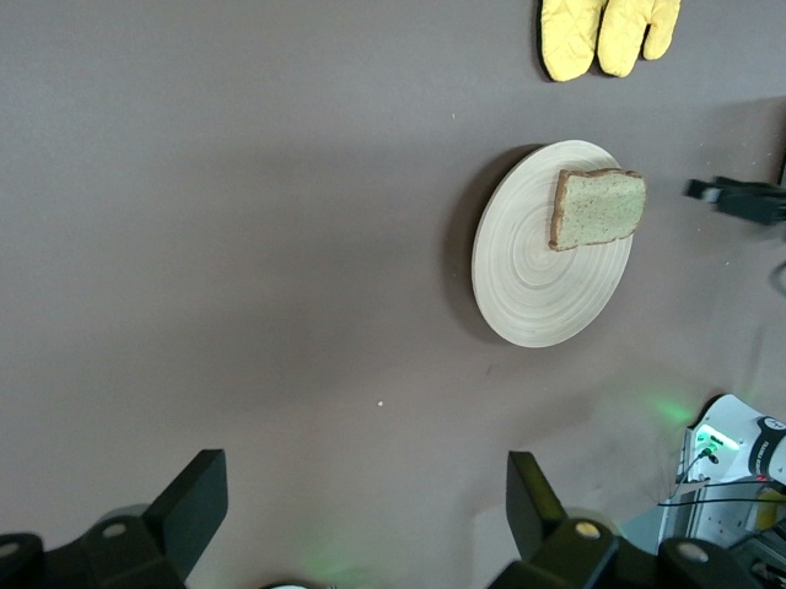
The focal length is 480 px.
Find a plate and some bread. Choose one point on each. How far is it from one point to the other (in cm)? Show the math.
Plate: pixel (539, 271), depth: about 70.7 cm
Bread: pixel (597, 209), depth: about 68.2 cm
Difference across the image: about 11.7 cm
Depth difference = 70.7 - 68.2 = 2.5 cm
Total distance = sqrt(difference across the image^2 + depth difference^2) = sqrt(11.7^2 + 2.5^2) = 12.0 cm
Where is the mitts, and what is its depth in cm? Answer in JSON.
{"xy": [608, 33], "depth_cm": 62.1}
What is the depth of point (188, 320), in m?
0.518
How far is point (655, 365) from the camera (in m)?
0.940
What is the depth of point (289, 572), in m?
0.682
